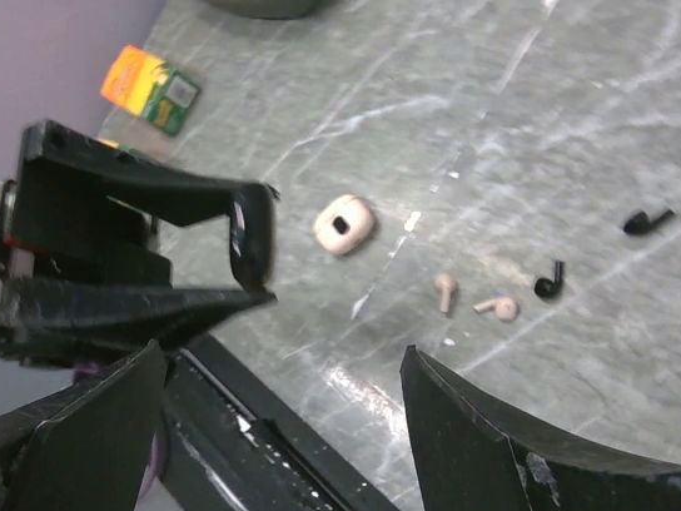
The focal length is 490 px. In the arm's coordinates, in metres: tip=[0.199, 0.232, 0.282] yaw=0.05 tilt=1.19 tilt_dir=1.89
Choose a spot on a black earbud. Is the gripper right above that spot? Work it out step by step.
Black earbud: at (546, 288)
Spot straight below the gripper: (490, 392)
Offset right in the image ~ 0.047 m
Offset up in the image ~ 0.074 m
Image right, in the arm's axes = (cos(yaw), sin(yaw)) = (cos(0.05), sin(0.05)) = (0.999, 0.050)
Image up, in the arm's axes = (-sin(yaw), cos(yaw)) = (-0.050, 0.999)
Move = offset right * image right + offset up * image up = 0.047 * (0.999, 0.050) + 0.074 * (-0.050, 0.999) = (0.043, 0.076) m
Goal = tip + move = (0.199, 0.232) + (0.043, 0.076) = (0.242, 0.308) m
Length of the move = sqrt(0.043**2 + 0.076**2) = 0.087 m
Lined up (within 0.02 m)? 0.087 >= 0.02, so no
